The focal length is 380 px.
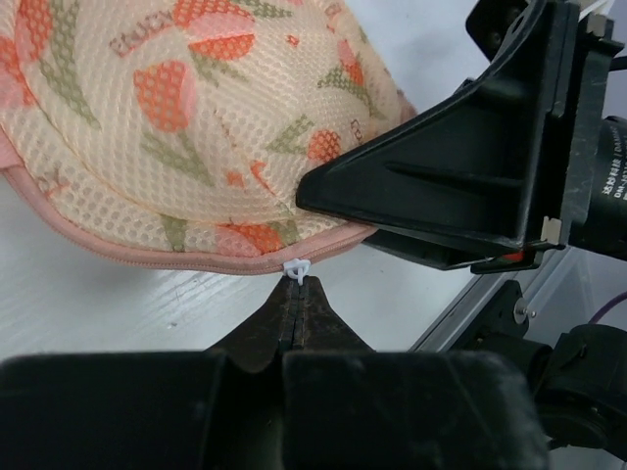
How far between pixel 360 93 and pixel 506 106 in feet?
0.190

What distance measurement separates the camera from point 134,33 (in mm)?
125

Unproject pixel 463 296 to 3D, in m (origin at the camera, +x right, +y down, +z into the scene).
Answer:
(0.140, 0.052, 0.370)

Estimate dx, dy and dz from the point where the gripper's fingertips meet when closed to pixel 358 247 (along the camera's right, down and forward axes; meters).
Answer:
(0.035, -0.013, 0.138)

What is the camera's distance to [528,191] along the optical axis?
0.437 feet

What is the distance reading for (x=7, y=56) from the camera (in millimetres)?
120

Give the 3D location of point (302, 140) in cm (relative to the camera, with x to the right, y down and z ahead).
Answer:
(-0.6, -3.8, 14.4)

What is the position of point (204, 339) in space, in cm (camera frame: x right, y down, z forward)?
(-6.5, 5.5, 21.8)

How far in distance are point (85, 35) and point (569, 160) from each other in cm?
16.9

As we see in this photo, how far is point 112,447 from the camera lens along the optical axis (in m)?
0.029

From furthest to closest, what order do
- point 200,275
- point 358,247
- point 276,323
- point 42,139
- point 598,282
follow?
point 598,282
point 358,247
point 200,275
point 42,139
point 276,323

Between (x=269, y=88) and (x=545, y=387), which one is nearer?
(x=269, y=88)

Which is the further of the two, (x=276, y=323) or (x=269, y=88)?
(x=269, y=88)

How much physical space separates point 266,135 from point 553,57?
109 millimetres

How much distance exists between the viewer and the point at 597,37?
141 mm

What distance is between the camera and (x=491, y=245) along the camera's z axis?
0.440 ft

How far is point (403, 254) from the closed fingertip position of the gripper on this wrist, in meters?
0.059

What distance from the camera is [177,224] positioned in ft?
0.422

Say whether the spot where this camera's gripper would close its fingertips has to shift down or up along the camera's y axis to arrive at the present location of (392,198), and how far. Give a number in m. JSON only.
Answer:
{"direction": "up", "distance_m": 0.033}

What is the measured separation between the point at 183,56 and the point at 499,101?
11.5cm

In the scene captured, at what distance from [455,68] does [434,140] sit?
0.253m

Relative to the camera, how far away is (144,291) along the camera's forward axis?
198 mm

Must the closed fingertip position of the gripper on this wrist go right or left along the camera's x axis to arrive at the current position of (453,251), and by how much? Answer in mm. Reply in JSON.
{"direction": "right", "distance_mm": 70}

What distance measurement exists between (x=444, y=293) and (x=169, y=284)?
24.7 centimetres

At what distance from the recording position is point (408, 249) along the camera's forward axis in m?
0.182

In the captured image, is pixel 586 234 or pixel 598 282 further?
pixel 598 282

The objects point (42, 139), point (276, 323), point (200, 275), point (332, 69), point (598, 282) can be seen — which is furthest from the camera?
point (598, 282)
